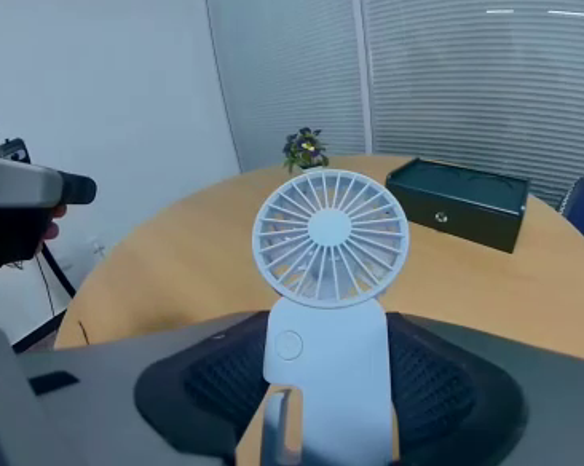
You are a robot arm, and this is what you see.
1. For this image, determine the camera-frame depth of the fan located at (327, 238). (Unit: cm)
12 cm
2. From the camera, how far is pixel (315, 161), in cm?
56 cm
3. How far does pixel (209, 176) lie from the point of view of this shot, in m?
1.85 m
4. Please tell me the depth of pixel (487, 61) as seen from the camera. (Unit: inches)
20 in
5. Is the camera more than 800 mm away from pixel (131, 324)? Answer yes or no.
no
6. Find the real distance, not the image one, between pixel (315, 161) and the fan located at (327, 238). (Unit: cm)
48 cm
